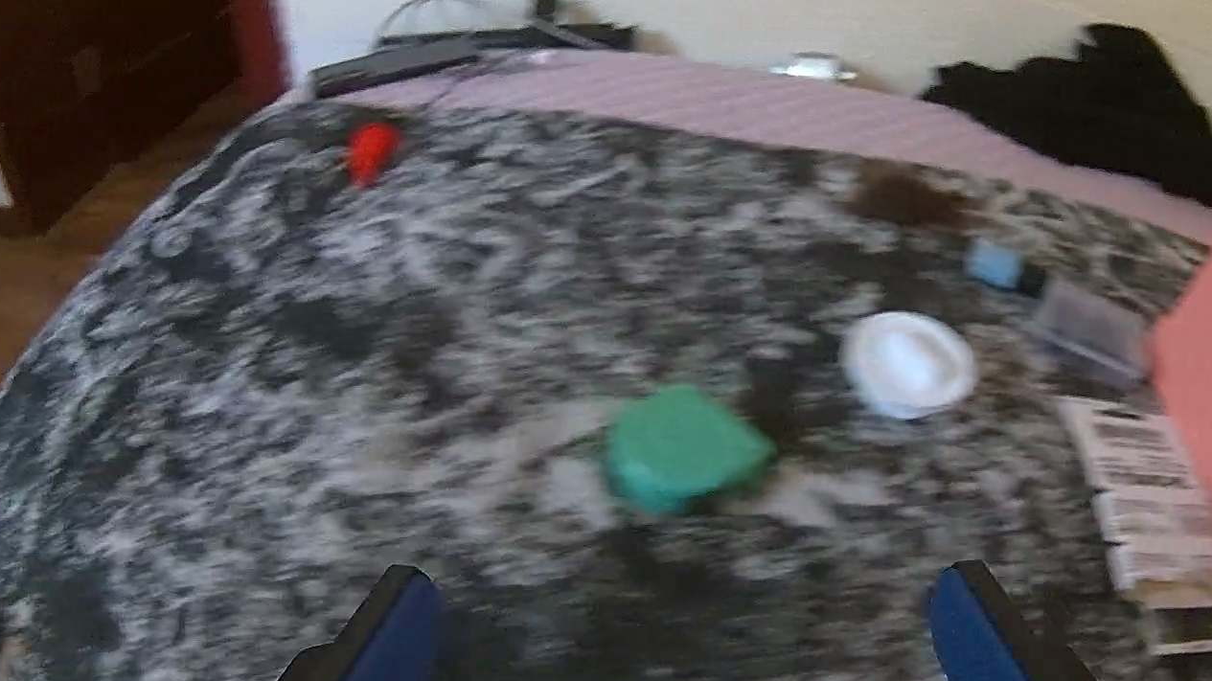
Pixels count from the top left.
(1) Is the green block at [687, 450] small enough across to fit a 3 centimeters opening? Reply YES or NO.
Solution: NO
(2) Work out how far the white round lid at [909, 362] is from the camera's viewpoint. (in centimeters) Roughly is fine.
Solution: Estimated at 31 centimeters.
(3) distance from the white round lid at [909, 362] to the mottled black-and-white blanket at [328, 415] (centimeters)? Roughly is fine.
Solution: roughly 30 centimeters
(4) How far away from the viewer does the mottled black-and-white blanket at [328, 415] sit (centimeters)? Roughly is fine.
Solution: 30 centimeters from the camera.
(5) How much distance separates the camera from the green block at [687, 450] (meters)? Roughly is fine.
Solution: It's roughly 0.28 meters from the lens.
